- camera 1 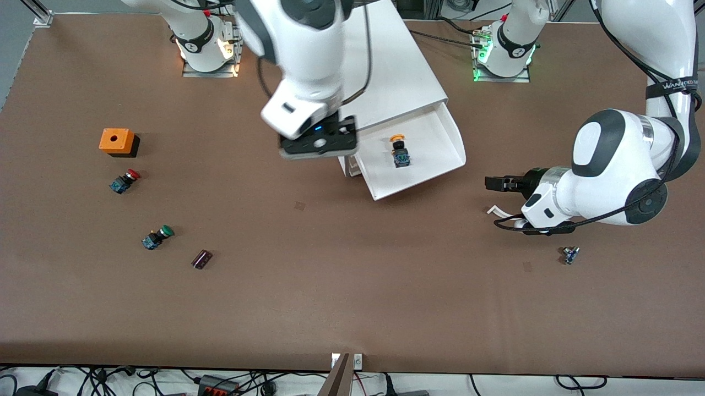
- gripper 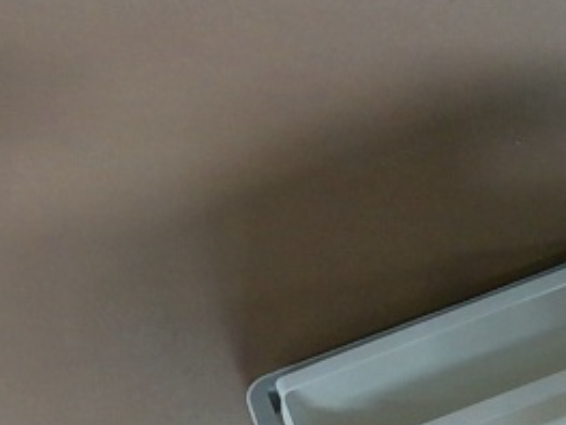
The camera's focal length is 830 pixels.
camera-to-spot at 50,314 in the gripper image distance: 16.6 inches
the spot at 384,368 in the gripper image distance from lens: 19.2 inches
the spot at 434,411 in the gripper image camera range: 18.8 inches
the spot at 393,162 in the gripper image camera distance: 17.2 inches
